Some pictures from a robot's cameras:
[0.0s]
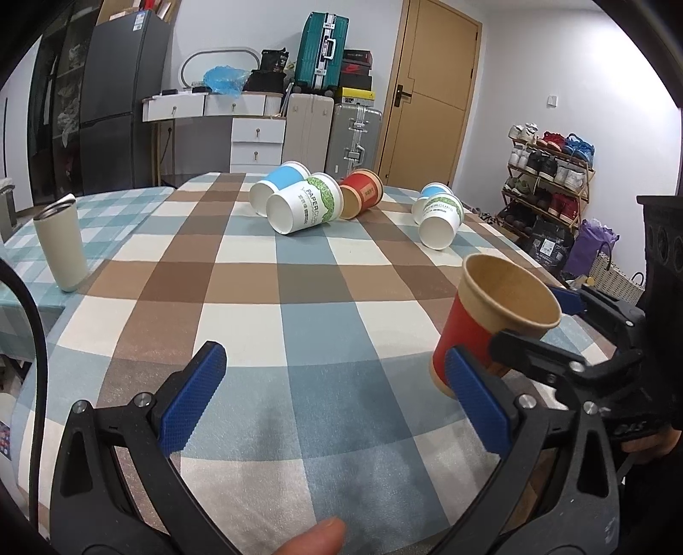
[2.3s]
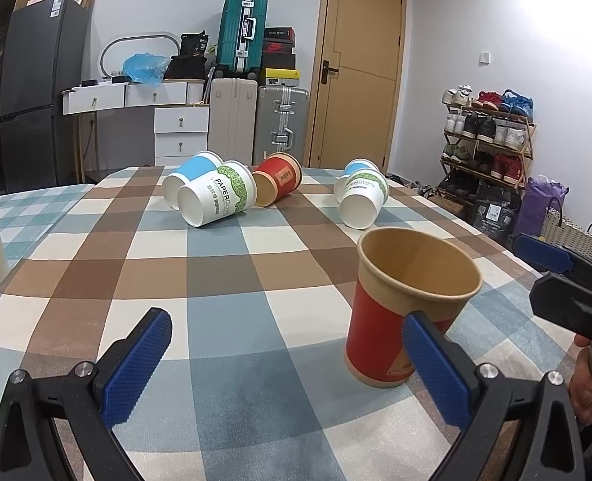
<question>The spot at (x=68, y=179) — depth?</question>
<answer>1.428 metres.</answer>
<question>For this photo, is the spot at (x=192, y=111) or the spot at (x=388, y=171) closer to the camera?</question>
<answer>The spot at (x=192, y=111).</answer>
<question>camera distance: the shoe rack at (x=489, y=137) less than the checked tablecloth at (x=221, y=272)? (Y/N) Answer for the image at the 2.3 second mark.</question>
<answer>N.</answer>
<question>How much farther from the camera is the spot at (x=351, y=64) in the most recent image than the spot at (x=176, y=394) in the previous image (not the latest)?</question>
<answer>2.113 metres.</answer>
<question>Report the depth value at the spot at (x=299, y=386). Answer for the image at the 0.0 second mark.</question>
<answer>0.153 metres.</answer>
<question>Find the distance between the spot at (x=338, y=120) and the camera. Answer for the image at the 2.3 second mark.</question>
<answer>2.401 metres.</answer>
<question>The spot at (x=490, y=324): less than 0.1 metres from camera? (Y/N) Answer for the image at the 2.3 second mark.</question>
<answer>N.</answer>
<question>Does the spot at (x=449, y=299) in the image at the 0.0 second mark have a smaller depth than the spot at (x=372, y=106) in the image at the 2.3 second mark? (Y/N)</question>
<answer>Y.</answer>
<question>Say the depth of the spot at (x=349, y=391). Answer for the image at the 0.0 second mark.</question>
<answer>0.155 metres.</answer>
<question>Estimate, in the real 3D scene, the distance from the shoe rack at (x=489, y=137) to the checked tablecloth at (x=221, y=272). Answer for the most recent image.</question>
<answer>1.915 metres.</answer>
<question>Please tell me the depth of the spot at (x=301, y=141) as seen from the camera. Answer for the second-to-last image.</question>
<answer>1.598 metres.</answer>
